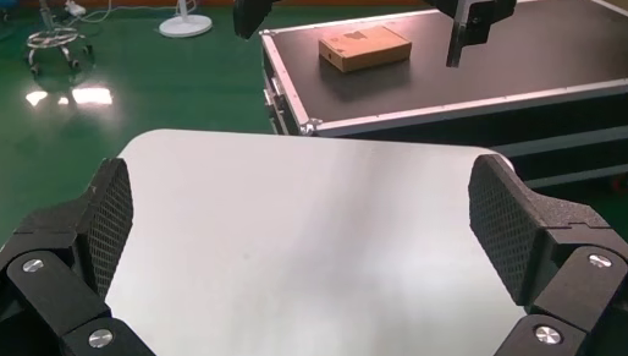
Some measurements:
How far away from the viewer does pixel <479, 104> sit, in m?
1.436 metres
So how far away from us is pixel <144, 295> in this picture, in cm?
57.8 centimetres
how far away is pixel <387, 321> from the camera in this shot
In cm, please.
56.3 centimetres
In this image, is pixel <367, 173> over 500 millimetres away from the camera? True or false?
true
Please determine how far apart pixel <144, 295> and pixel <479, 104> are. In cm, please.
110.7 centimetres
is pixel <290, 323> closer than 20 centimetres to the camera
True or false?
false
